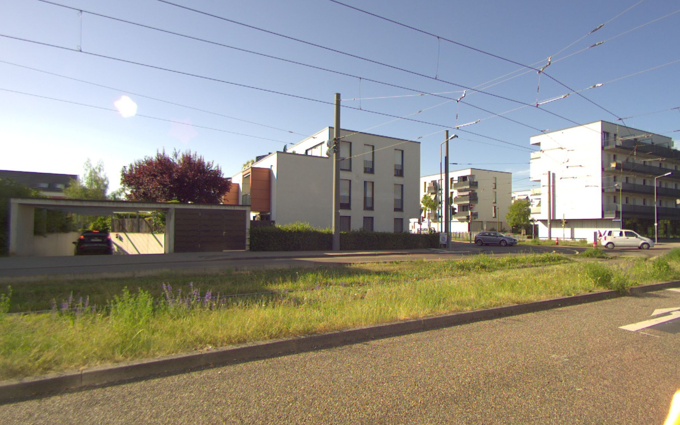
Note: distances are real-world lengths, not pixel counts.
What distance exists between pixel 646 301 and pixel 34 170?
77.5 m

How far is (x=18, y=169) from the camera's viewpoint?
59986 millimetres

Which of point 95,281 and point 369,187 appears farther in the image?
point 369,187

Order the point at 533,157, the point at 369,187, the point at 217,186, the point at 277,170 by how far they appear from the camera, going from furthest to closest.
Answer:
the point at 533,157 > the point at 369,187 > the point at 217,186 > the point at 277,170

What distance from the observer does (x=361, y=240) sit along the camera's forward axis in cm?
2595

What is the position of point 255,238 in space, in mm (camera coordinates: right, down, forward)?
(-5005, 1440, 22168)

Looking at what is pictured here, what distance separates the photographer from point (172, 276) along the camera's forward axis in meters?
10.3

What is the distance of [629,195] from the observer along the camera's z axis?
56928 millimetres

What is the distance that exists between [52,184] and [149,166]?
1768 inches

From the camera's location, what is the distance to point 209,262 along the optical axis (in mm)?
14253

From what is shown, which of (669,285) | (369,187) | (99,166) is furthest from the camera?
(99,166)

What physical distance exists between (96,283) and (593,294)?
1124 cm

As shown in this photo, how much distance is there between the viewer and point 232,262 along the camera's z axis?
572 inches

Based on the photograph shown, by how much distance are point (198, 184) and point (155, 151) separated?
372 cm

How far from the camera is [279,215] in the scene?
88.4ft

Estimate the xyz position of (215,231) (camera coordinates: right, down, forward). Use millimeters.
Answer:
(-7016, 1059, 21198)

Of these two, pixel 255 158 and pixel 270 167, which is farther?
pixel 255 158

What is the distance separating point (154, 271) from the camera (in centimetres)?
1133

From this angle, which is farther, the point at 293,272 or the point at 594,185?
the point at 594,185

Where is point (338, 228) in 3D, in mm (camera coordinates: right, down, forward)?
(-105, 1186, 29641)

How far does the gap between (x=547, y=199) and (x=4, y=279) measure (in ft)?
210

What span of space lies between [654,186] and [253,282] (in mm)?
73517

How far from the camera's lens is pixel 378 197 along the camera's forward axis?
31674 mm
